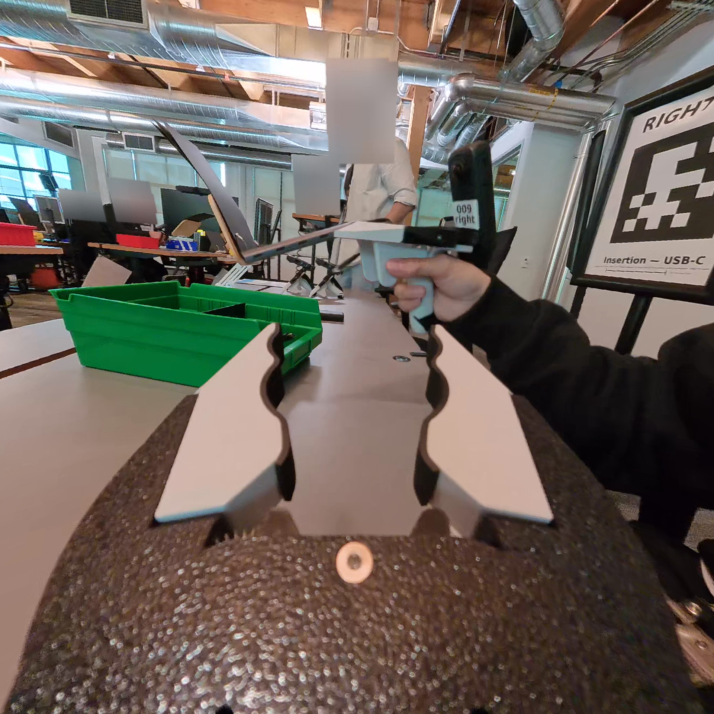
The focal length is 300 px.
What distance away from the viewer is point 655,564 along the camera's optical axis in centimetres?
26.0

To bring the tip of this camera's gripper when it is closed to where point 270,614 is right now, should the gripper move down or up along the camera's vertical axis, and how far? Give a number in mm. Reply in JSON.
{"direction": "down", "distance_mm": 52}

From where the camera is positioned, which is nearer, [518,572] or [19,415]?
[518,572]

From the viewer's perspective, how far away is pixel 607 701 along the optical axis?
1.47 inches

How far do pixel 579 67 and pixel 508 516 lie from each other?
15.452 feet

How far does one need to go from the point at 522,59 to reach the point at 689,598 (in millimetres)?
3892

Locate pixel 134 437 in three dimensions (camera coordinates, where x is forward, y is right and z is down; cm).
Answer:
(27.8, -20.7, 7.5)

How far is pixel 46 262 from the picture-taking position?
401.1 cm

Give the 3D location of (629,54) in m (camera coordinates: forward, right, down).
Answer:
(2.661, 2.417, -2.691)

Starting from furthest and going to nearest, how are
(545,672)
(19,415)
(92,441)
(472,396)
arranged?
1. (19,415)
2. (92,441)
3. (472,396)
4. (545,672)

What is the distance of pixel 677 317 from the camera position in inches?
87.69

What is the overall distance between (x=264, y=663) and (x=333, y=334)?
0.685 metres

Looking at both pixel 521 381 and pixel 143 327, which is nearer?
pixel 521 381

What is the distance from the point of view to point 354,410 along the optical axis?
0.369 meters

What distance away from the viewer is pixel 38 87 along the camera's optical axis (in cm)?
460.1

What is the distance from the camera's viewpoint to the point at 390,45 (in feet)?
9.215

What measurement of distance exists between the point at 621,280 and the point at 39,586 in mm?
784

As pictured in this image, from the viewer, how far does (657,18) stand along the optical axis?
250.2 cm

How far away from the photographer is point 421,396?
1.402 feet

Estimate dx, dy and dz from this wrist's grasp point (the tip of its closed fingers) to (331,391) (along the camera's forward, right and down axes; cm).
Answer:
(26.1, -3.6, 6.2)

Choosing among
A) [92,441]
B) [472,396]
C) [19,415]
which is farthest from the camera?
[19,415]

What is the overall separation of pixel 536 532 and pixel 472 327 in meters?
0.302

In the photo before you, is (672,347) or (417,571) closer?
(417,571)

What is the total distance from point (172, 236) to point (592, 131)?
177.28 inches

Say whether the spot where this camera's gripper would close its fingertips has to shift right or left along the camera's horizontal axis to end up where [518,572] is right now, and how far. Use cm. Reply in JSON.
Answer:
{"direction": "right", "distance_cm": 2.6}

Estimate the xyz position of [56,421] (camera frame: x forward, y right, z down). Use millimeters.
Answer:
(290, -291, 63)

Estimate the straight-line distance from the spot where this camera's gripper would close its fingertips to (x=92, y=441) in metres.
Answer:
0.278
